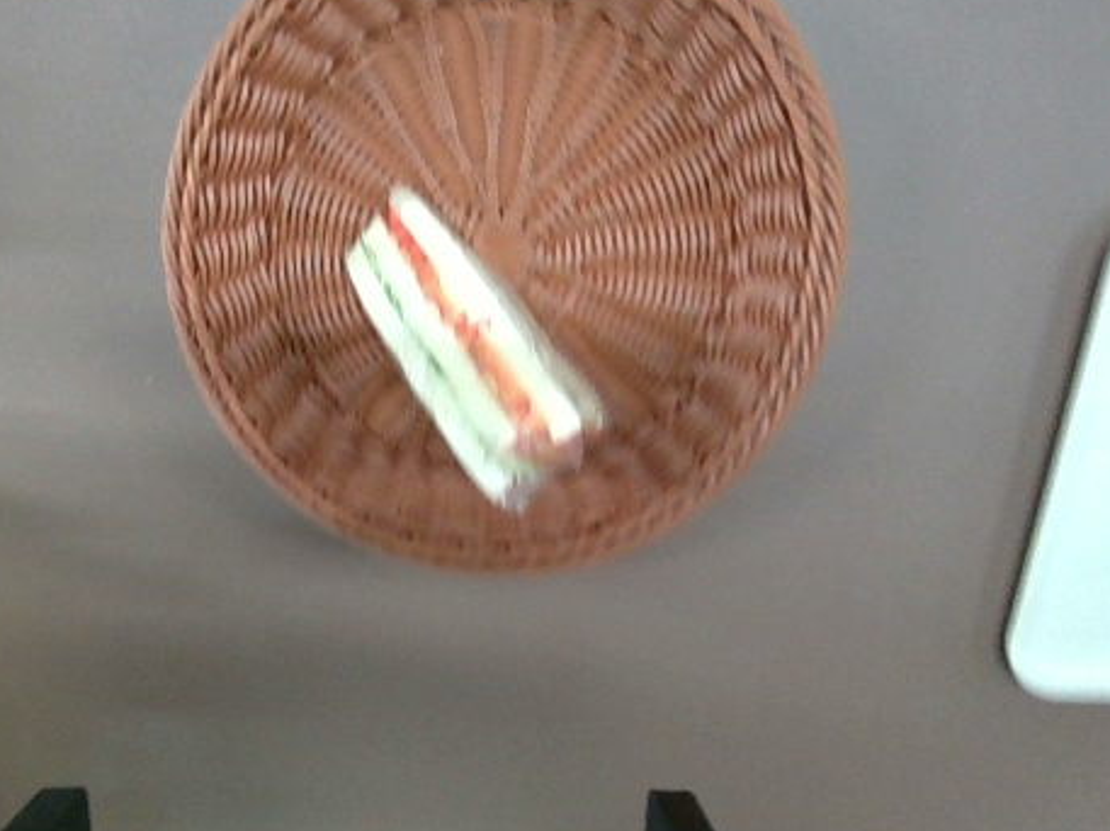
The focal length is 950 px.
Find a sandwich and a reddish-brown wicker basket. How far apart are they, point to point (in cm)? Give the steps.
Sandwich: at (465, 348), depth ≈ 38.5 cm
Reddish-brown wicker basket: at (273, 368), depth ≈ 46.0 cm
Offset across the image ≈ 9.2 cm
Depth offset = 46.0 - 38.5 = 7.5 cm
Distance = √(offset across the image² + depth offset²) = √(9.2² + 7.5²) = 11.9 cm
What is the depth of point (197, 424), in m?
0.498
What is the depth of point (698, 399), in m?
0.455
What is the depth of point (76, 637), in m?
0.549
